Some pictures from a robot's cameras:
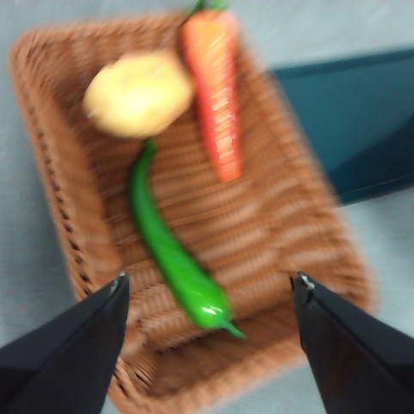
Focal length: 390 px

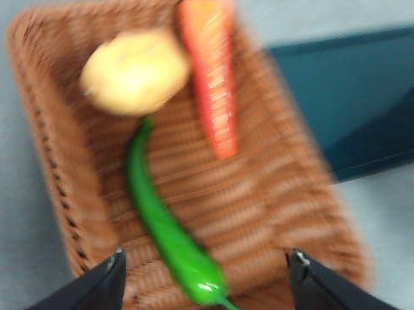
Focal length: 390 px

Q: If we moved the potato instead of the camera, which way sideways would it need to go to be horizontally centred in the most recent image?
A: right
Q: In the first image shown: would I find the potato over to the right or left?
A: left
